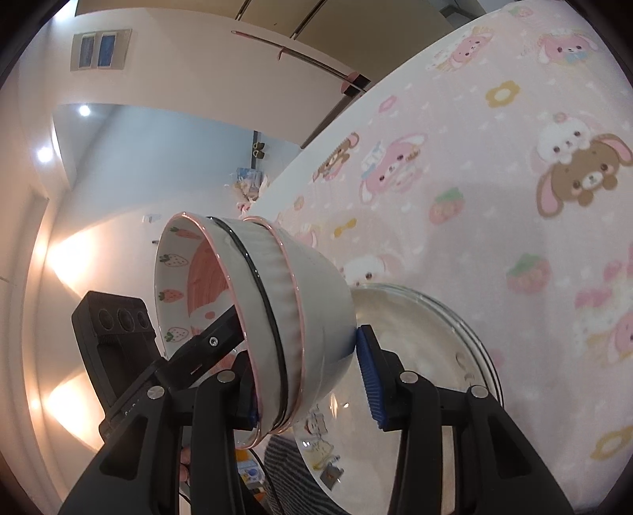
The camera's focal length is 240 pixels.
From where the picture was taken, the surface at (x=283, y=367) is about eight centimetres away.
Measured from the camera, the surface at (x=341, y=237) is twenty-seven centimetres away.
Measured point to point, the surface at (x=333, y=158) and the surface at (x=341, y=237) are eleven centimetres apart.
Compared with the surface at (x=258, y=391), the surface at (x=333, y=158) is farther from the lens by twenty-three centimetres.
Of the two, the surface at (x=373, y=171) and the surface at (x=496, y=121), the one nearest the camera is the surface at (x=496, y=121).
